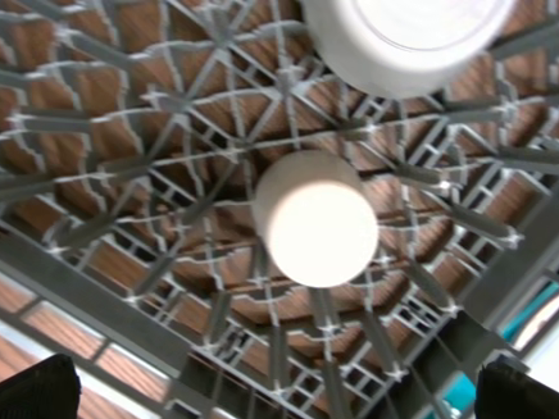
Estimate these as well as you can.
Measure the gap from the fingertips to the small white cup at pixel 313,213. 4.7 inches
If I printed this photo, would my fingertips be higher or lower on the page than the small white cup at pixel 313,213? lower
